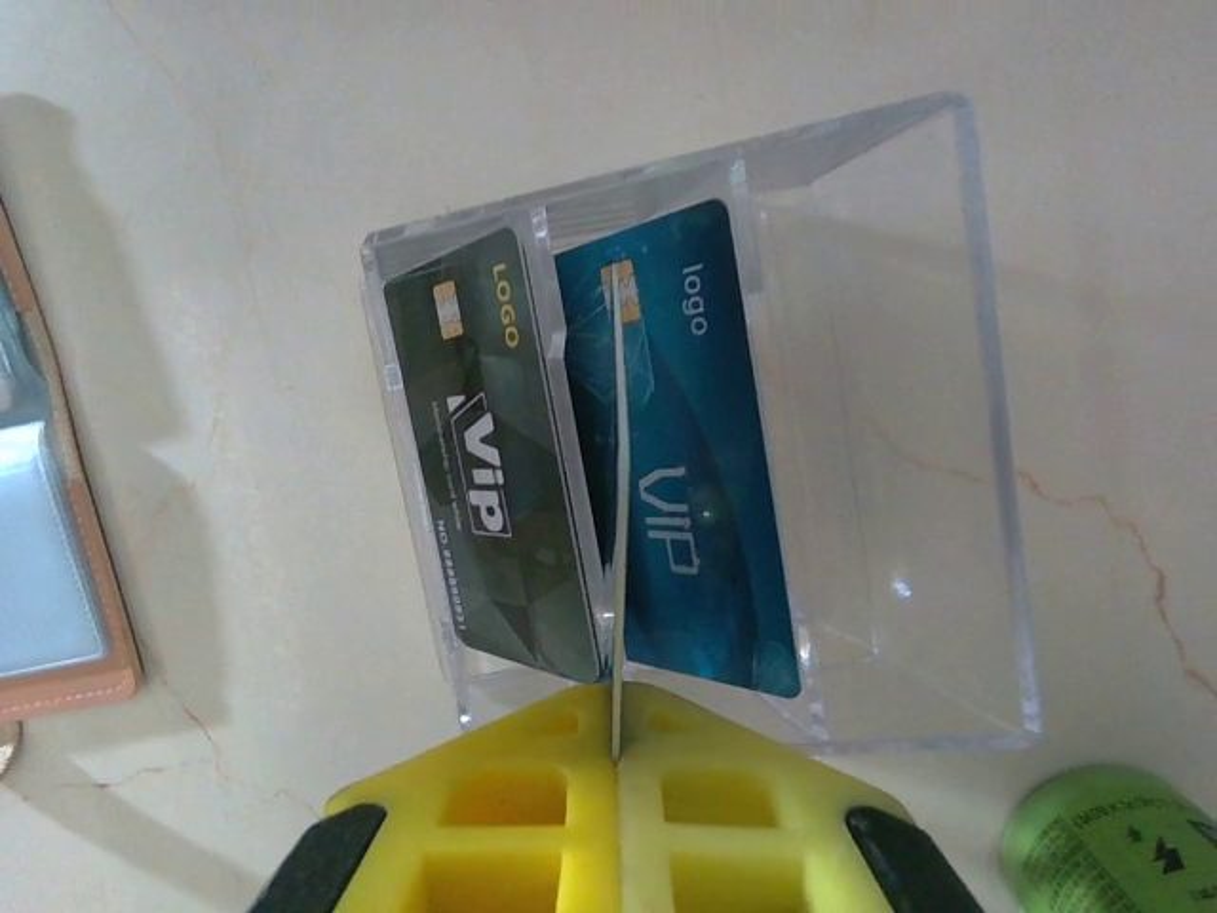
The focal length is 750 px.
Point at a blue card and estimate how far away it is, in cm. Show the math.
Position in the image: (708, 603)
Opposite edges: (638, 227), (707, 678)
Size in pixels = √((707 - 638)² + (678 - 227)²) = 456 px
Actual size ≈ 8.3 cm
Depth = focal length · actual size / size in pixels = 750 · 8.3 / 456 = 13.7 cm
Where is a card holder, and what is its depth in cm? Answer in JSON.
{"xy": [69, 657], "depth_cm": 18.7}
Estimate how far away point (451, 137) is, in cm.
17.2
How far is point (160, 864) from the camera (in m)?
0.203
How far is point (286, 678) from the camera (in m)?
0.193
